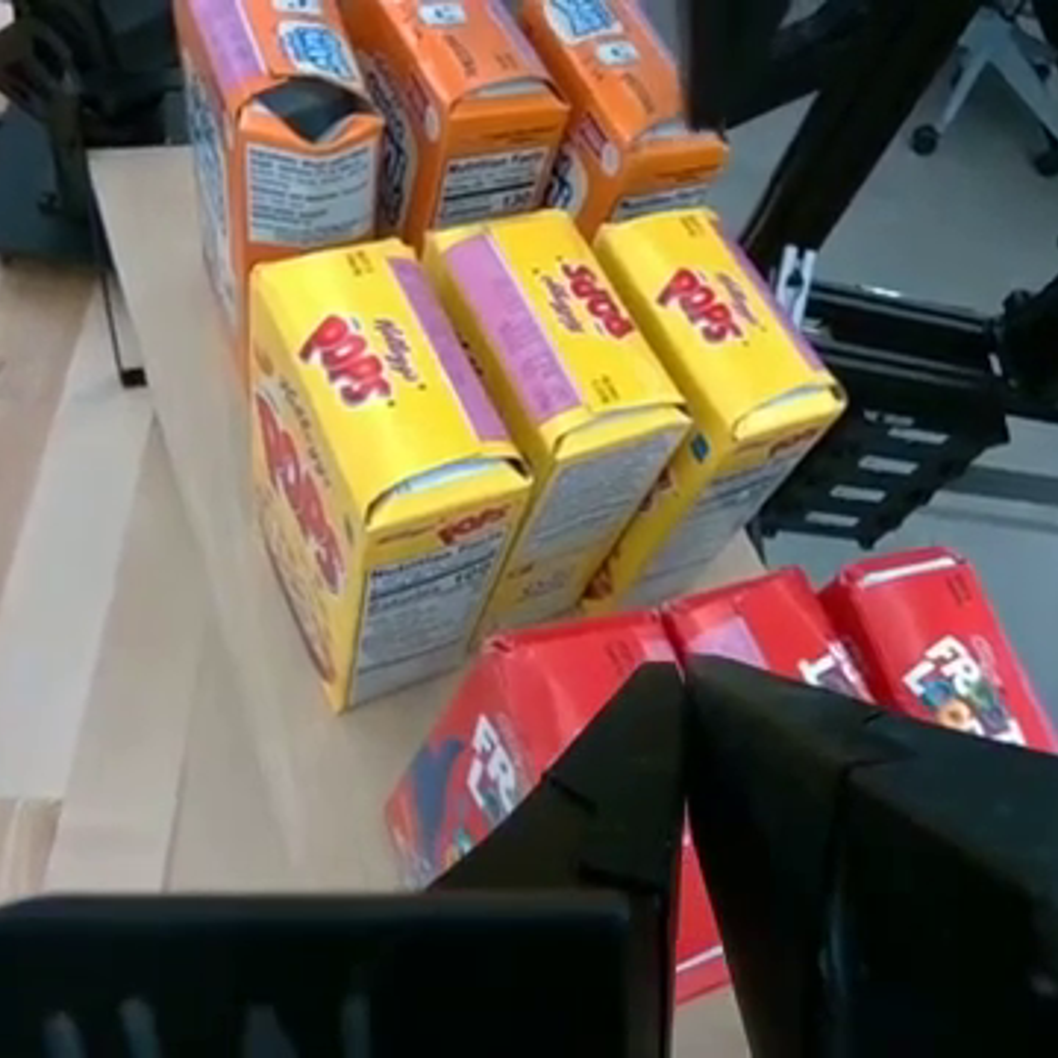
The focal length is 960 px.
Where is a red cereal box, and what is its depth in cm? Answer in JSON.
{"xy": [906, 603], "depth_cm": 22.4}
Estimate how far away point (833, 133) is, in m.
0.47
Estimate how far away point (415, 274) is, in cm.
23.7
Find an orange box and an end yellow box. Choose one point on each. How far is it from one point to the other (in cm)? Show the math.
Orange box: pixel (468, 101), depth ≈ 26.2 cm
End yellow box: pixel (762, 392), depth ≈ 25.4 cm
Gap across the image ≈ 11.4 cm
Depth gap = 26.2 - 25.4 = 0.8 cm
Total distance = √(gap across the image² + depth gap²) = √(11.4² + 0.8²) = 11.4 cm
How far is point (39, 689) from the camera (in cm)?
40.8
